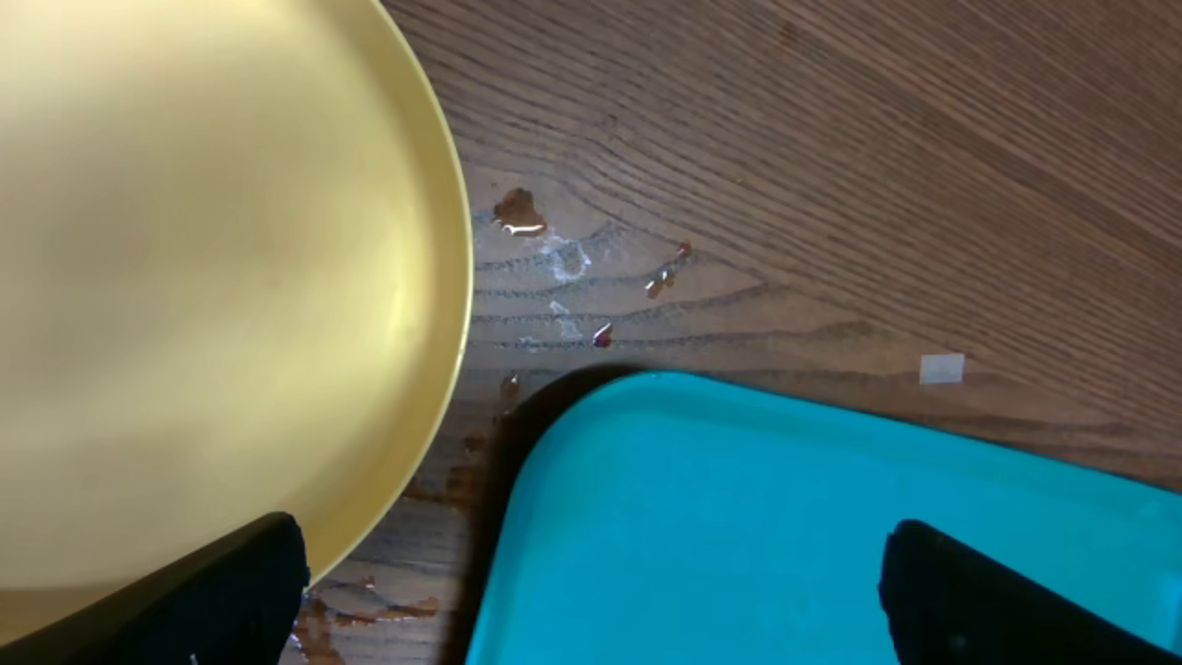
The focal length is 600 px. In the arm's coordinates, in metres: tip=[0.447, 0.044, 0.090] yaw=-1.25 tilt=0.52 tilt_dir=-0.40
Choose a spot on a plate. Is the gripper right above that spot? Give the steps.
Plate: at (235, 233)
Going straight down, the gripper lands at: (478, 419)
Gap right in the image ≈ -0.064 m
Gap up in the image ≈ 0.054 m
Image right, in the arm's axes = (cos(yaw), sin(yaw)) = (cos(-1.25), sin(-1.25)) = (0.315, -0.949)
Image up, in the arm's axes = (-sin(yaw), cos(yaw)) = (0.949, 0.315)
Move = gap right * image right + gap up * image up = -0.064 * (0.315, -0.949) + 0.054 * (0.949, 0.315) = (0.031, 0.078) m
Target = tip + move = (0.447, 0.044) + (0.031, 0.078) = (0.478, 0.122) m
Distance to move = sqrt(0.031^2 + 0.078^2) = 0.084 m
Lined up (within 0.02 m)? 0.084 >= 0.02, so no
